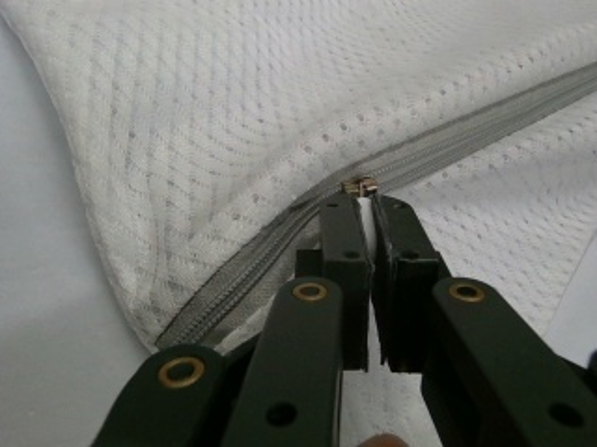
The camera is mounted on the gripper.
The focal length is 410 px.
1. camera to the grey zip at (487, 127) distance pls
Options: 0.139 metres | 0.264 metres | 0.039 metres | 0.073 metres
0.139 metres
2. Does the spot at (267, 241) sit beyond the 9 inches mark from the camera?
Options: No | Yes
No
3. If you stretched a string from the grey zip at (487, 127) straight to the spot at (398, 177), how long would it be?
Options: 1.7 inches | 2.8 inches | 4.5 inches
1.7 inches
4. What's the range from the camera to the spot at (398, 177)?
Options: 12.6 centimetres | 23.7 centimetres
12.6 centimetres
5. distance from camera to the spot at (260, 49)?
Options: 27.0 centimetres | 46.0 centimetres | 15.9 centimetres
15.9 centimetres
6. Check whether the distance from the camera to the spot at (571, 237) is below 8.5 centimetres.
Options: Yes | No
No
